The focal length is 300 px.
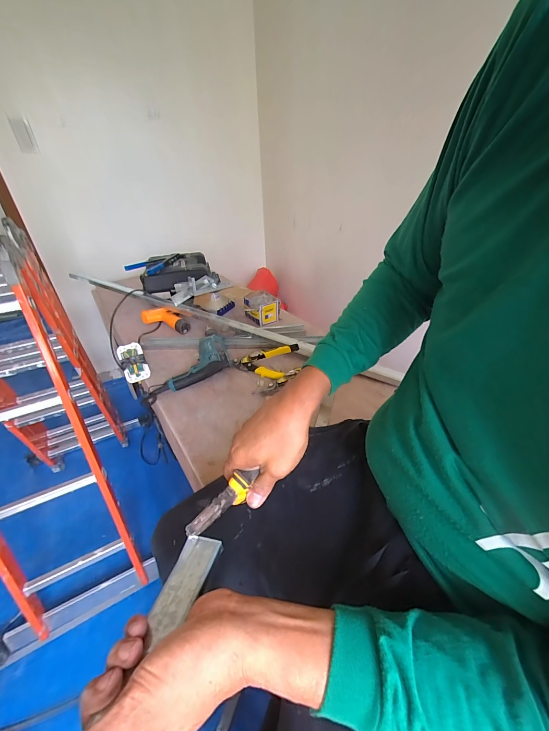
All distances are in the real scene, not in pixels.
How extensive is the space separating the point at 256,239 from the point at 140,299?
0.782 meters

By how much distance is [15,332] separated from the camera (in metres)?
1.060

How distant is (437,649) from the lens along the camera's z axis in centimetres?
22.9

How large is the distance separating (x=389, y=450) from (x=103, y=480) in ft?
3.022

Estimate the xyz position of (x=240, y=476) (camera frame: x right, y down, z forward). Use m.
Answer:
(-0.039, 0.129, 0.346)

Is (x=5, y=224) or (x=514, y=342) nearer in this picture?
(x=514, y=342)

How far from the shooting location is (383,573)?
0.318 m

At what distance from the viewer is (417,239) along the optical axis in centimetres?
32.8

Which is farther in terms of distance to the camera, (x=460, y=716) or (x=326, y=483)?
(x=326, y=483)

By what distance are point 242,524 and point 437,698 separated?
0.266 meters

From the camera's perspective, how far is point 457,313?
0.245 meters

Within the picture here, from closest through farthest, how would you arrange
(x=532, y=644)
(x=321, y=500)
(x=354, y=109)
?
(x=532, y=644)
(x=321, y=500)
(x=354, y=109)

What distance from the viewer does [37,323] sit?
775 mm

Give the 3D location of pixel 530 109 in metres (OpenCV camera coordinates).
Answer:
(0.151, -0.151, 0.177)

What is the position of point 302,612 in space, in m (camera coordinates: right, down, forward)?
(0.024, 0.207, 0.251)

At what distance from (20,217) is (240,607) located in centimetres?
209.2

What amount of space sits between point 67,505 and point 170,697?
131.3 cm

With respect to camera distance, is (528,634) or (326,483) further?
(326,483)

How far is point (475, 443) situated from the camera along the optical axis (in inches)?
9.41

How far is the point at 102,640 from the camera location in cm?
92.3

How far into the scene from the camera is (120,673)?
221mm

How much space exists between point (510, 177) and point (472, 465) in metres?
0.208

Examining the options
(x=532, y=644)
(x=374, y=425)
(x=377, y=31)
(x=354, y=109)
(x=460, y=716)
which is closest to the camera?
(x=460, y=716)
